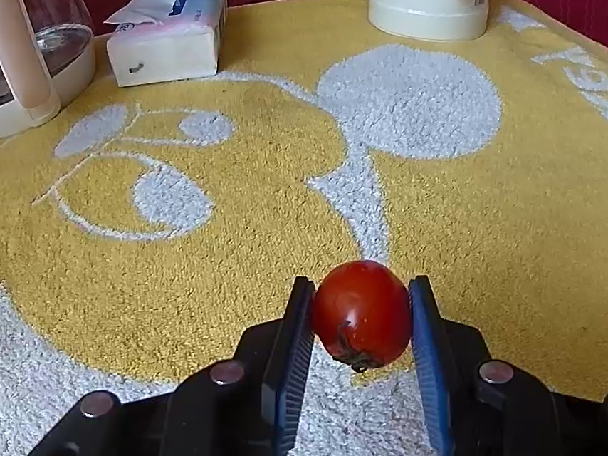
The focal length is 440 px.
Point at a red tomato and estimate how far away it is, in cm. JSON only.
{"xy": [363, 319], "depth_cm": 10.6}
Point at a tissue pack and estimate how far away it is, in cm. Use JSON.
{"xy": [169, 33], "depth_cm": 31.4}
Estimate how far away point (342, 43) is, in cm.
39.1
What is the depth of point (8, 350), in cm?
14.6
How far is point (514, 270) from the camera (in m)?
0.195
